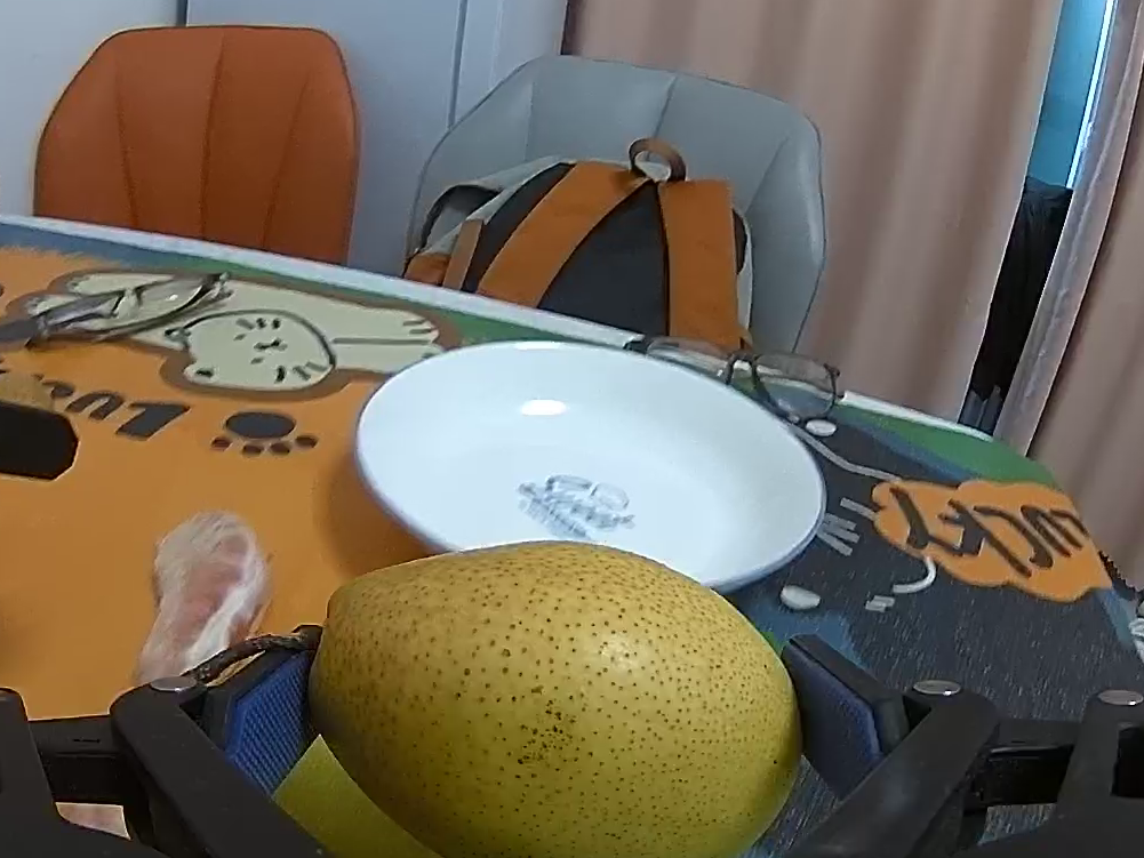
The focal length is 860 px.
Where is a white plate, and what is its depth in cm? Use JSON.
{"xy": [508, 441], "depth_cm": 41.7}
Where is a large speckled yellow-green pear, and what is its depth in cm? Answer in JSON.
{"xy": [551, 710], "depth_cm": 9.9}
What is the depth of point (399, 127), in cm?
115.6
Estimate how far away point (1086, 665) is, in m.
0.329
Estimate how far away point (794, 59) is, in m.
1.404
